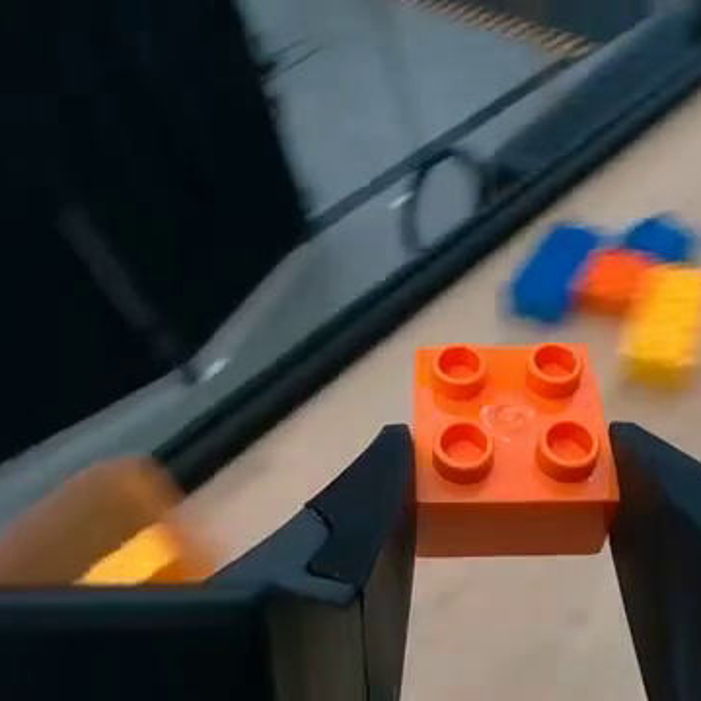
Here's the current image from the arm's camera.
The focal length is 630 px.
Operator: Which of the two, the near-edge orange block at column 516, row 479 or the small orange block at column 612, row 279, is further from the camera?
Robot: the small orange block
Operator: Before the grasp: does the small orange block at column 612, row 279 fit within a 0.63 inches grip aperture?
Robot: no
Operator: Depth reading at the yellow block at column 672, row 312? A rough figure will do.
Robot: about 12 inches
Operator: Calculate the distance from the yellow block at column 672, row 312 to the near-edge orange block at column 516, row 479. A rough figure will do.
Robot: about 9 inches
